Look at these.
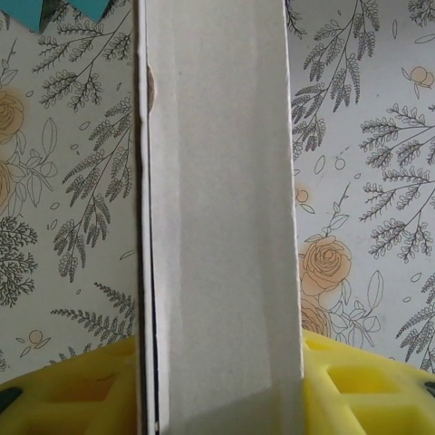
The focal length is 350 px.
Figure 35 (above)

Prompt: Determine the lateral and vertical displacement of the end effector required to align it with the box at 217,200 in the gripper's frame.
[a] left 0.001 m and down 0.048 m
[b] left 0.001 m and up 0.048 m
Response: [b]

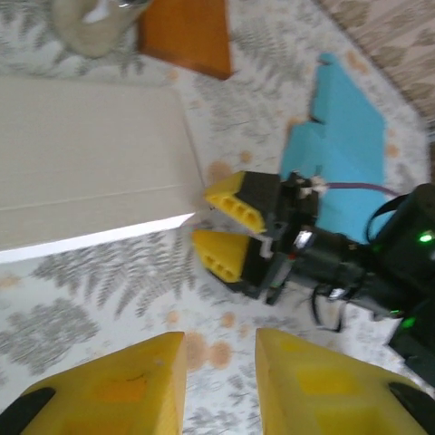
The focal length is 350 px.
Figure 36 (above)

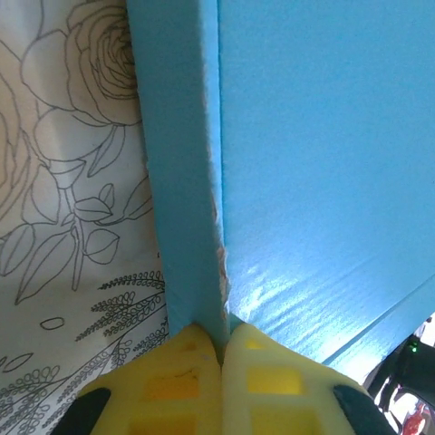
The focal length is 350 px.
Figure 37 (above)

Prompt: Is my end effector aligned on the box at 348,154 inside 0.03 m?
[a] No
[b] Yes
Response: [a]

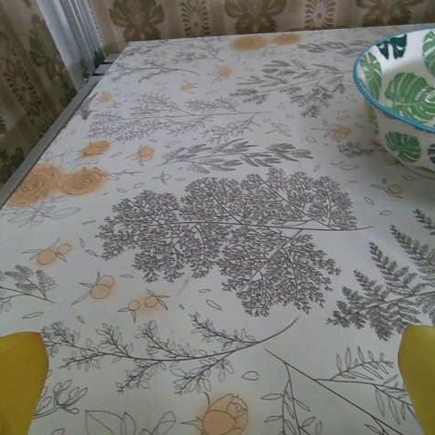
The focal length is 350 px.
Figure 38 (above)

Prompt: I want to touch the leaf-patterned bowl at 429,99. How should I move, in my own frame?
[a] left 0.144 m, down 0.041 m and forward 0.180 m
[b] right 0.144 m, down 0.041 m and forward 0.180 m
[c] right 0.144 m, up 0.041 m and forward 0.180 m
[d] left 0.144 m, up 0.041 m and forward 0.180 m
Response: [c]

